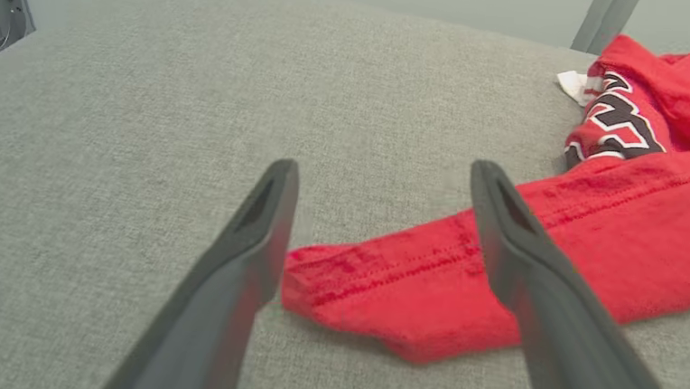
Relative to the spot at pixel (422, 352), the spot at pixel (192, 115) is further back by 0.084 m.
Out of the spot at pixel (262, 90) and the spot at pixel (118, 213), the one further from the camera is the spot at pixel (262, 90).
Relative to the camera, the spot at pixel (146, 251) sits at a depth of 0.191 m.
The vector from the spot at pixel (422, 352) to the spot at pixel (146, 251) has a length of 0.118 m.
